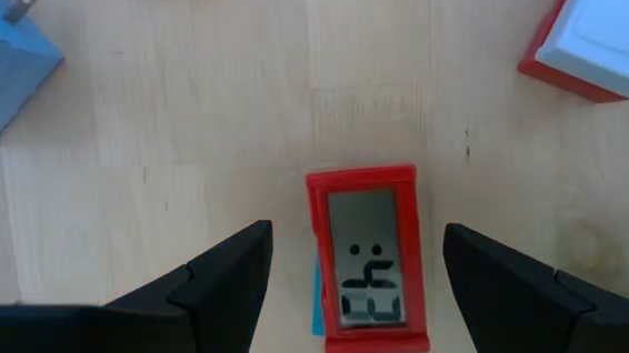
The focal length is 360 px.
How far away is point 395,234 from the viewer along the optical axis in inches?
4.56

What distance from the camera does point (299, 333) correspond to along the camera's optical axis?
15.6cm

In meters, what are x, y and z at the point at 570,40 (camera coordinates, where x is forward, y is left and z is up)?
(0.105, -0.077, 0.041)

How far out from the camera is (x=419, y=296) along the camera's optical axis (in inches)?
4.60

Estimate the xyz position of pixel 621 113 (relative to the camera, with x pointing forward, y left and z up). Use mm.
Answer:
(131, -116, 24)

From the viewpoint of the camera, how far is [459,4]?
0.13 m

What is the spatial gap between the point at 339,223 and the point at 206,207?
0.216ft

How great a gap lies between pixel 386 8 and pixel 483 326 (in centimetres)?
11.5

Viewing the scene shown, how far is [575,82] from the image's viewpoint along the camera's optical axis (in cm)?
12.3

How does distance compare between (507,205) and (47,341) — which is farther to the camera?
(507,205)

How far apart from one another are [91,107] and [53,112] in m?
0.02

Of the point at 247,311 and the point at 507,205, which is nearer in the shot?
the point at 247,311

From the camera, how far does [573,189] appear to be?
0.447ft

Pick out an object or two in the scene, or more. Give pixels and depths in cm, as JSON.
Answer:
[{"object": "small red-framed digital clock", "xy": [367, 258], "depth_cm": 11.7}]

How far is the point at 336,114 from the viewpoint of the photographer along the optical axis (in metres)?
0.14

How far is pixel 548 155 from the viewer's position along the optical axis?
0.14m

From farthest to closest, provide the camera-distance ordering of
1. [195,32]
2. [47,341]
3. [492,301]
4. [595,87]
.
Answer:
[195,32] → [595,87] → [492,301] → [47,341]
